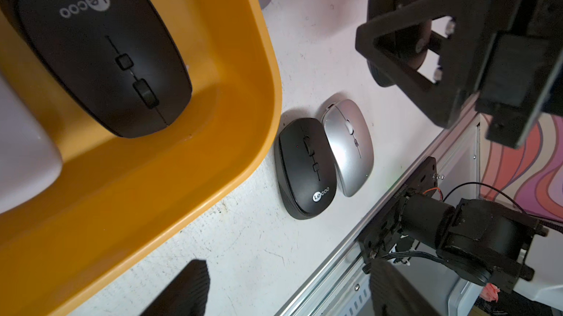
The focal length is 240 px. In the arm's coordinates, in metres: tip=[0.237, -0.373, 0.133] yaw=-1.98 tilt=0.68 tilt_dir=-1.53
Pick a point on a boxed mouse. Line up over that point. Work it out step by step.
Boxed mouse: at (99, 43)
Going straight down, the gripper lands at: (197, 182)
Gap right in the picture: about -0.050 m
Gap up in the picture: about 0.087 m
Picture right, in the arm's axes = (cos(yaw), sin(yaw)) = (cos(-1.98), sin(-1.98)) = (-0.398, -0.917)
Picture up, in the arm's axes = (-sin(yaw), cos(yaw)) = (0.917, -0.398)
Move = gap right * picture right + gap up * picture up = -0.050 * (-0.398, -0.917) + 0.087 * (0.917, -0.398) = (0.100, 0.011) m
New position = tip + move = (0.237, -0.373) + (0.100, 0.011) = (0.337, -0.362) m
Distance to move = sqrt(0.100^2 + 0.011^2) = 0.101 m
Lined up already (within 0.02 m)? 0.101 >= 0.02, so no
